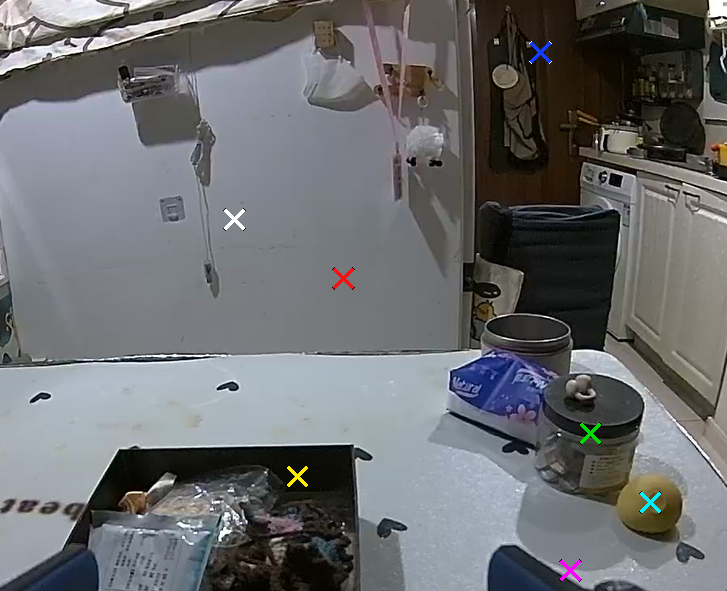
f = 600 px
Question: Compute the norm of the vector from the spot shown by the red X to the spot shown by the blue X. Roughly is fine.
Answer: roughly 2.6 metres

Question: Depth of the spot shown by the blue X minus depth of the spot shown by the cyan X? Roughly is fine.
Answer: roughly 2.8 metres

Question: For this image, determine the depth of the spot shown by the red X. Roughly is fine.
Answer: roughly 1.4 metres

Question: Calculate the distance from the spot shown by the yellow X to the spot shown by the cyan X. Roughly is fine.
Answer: roughly 0.3 metres

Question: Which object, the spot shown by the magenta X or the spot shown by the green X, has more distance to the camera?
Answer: the spot shown by the green X

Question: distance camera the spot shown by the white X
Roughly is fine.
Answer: roughly 1.4 metres

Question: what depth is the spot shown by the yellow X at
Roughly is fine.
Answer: roughly 0.5 metres

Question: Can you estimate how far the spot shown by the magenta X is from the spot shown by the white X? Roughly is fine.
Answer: roughly 1.2 metres

